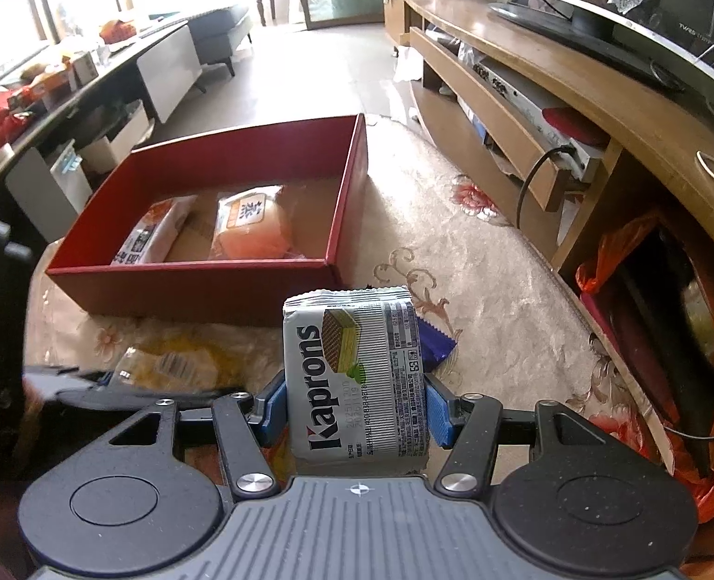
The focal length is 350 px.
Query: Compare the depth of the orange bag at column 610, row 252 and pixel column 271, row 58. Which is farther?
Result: pixel column 271, row 58
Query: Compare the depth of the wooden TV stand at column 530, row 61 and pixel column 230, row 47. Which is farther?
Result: pixel column 230, row 47
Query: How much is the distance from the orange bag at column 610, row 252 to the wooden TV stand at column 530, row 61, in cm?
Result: 21.1 cm
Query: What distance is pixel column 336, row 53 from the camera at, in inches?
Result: 56.4 in
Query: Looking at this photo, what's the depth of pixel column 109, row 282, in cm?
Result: 20.9 cm
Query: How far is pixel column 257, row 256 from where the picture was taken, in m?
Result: 0.238 m
